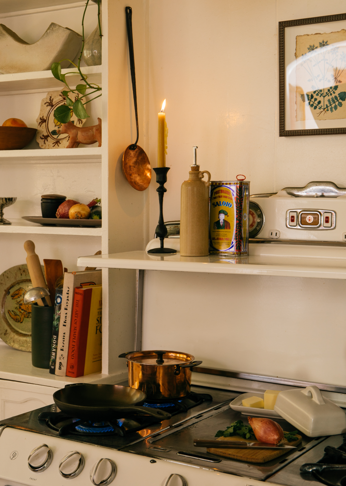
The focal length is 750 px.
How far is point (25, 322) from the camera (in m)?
2.52
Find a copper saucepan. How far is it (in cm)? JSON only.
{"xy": [161, 374], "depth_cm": 193.1}
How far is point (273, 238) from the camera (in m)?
2.02
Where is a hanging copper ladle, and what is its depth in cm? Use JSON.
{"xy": [134, 151], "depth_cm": 223.0}
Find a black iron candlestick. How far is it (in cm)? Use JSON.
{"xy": [161, 224], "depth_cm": 206.1}
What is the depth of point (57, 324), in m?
2.18
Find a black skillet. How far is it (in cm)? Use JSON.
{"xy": [103, 402], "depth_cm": 188.0}
